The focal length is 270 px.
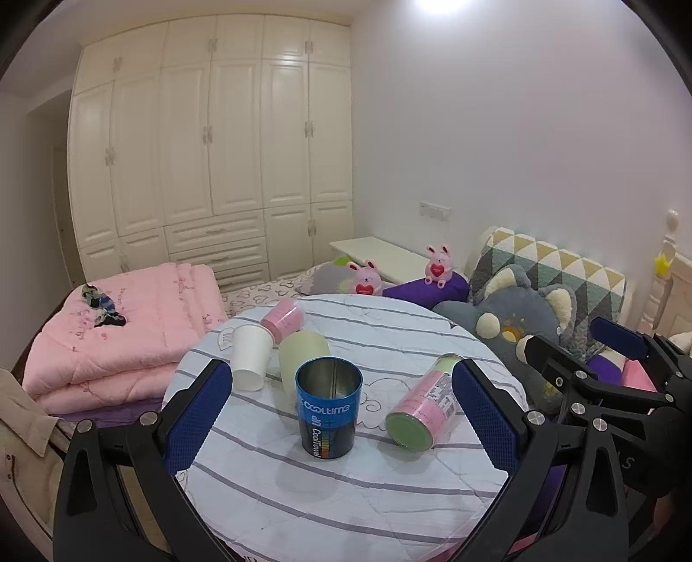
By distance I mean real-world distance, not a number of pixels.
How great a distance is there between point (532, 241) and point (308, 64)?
205.0 cm

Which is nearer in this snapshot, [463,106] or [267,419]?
[267,419]

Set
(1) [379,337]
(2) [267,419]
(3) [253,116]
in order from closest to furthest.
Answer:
(2) [267,419] < (1) [379,337] < (3) [253,116]

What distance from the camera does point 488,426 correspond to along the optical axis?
0.072 meters

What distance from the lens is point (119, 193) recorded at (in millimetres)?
1337

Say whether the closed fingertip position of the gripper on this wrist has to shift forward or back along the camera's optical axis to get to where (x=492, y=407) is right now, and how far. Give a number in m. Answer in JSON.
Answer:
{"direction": "back", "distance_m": 0.058}

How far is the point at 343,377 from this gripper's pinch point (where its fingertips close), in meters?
0.162

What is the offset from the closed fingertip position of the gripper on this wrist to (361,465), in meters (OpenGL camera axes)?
(0.024, -0.167, -0.118)

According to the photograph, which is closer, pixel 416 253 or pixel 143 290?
pixel 143 290

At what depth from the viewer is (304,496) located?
0.210 meters

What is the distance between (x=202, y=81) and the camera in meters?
1.311

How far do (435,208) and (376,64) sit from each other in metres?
1.253

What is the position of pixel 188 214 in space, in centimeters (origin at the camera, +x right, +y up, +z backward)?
(-110.5, 51.2, -167.5)

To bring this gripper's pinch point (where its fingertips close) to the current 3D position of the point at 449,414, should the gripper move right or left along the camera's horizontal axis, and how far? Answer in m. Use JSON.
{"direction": "right", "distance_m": 0.124}

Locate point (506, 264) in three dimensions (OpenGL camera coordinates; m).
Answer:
(0.660, 0.081, -0.911)

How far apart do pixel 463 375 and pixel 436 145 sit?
1.566 metres

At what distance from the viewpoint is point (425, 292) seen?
0.966 meters

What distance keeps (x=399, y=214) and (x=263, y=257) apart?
1106mm

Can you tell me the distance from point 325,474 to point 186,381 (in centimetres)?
26.5

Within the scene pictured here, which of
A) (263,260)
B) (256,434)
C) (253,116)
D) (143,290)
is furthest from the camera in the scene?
(263,260)

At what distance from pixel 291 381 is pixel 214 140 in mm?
1897

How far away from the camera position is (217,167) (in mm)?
1656

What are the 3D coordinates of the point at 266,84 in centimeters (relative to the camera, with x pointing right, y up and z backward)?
(-55.8, 151.6, -154.7)

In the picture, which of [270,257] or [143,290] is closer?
[143,290]

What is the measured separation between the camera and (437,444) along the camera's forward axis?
0.870 ft

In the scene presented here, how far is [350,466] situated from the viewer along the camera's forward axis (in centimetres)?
24.8

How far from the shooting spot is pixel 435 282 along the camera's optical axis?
101.3cm
